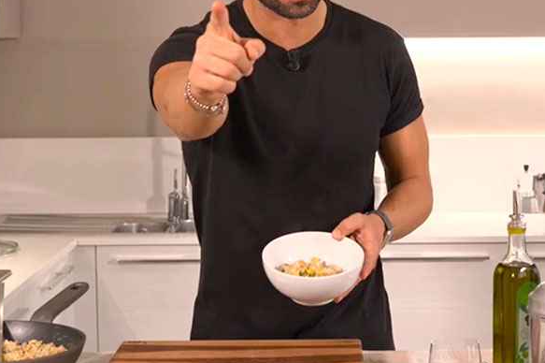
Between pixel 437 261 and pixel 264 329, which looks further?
pixel 437 261

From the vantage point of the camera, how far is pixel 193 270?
3982mm

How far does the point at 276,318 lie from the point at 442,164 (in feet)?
7.22

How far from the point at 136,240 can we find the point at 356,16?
65.4 inches

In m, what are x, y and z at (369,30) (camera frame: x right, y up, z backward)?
(0.18, 0.28, -2.48)

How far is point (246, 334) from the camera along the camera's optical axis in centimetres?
243

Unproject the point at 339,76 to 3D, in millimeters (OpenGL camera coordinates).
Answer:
(123, 192, -2425)

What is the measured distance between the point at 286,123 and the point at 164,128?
7.26 ft

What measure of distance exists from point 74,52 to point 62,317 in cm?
112

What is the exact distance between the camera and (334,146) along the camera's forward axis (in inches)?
94.7

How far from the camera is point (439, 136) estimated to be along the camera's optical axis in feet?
14.9

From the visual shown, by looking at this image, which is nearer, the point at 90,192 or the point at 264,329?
the point at 264,329

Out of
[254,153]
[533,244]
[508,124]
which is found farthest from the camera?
[508,124]

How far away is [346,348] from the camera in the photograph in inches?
77.9

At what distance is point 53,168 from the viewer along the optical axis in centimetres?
459

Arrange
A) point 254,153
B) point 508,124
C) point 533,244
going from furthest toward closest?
point 508,124 → point 533,244 → point 254,153

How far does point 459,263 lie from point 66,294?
211cm

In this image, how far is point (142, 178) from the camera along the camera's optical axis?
4556 mm

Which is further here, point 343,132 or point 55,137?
point 55,137

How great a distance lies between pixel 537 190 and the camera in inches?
175

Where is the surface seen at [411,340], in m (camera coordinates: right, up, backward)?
(0.42, -0.48, -3.99)

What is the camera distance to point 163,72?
2335 millimetres

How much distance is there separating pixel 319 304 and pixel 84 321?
201cm
